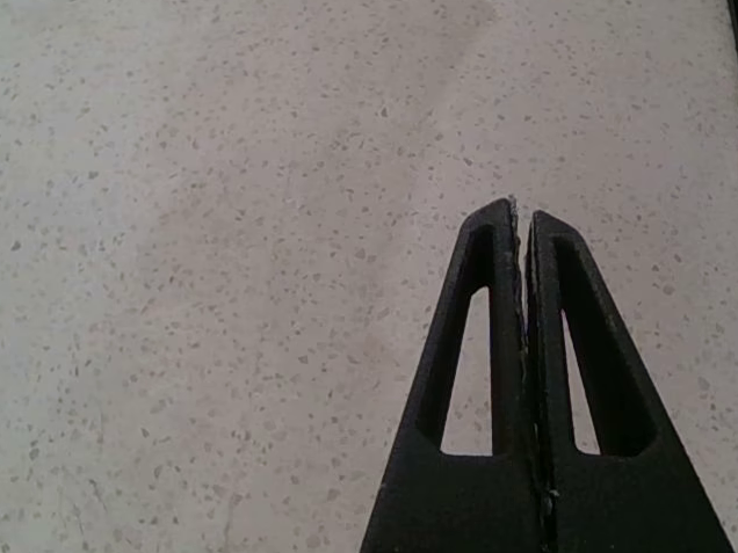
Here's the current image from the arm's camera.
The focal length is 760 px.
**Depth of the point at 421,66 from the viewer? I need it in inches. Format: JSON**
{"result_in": 12.6}

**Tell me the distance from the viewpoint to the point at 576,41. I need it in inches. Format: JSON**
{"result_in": 12.7}

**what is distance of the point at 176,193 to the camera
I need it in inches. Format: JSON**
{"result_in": 11.6}

